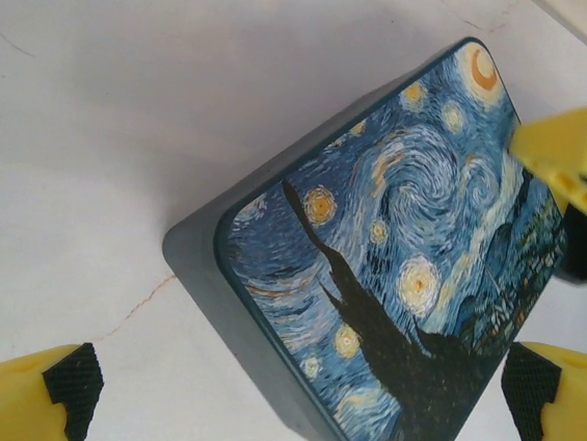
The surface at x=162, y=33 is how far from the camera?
20 centimetres
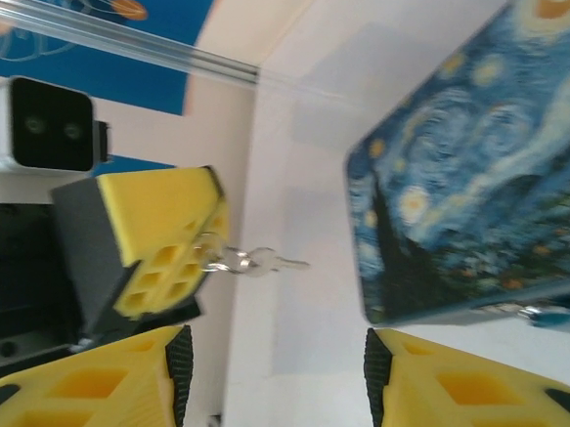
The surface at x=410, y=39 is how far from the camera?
36 centimetres
